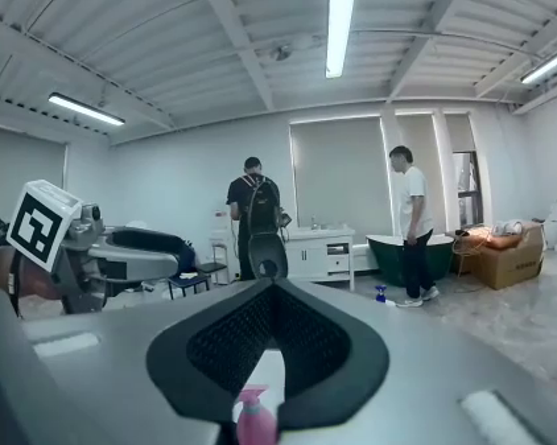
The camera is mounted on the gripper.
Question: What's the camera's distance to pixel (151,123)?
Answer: Approximately 10.3 ft.

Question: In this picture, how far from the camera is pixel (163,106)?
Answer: 8.5 ft, roughly.

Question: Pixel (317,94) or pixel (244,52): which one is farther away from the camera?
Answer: Pixel (317,94) is farther.

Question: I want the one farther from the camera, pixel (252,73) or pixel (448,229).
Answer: Pixel (448,229), by depth.

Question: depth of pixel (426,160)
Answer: The camera is 9.0 ft from pixel (426,160).

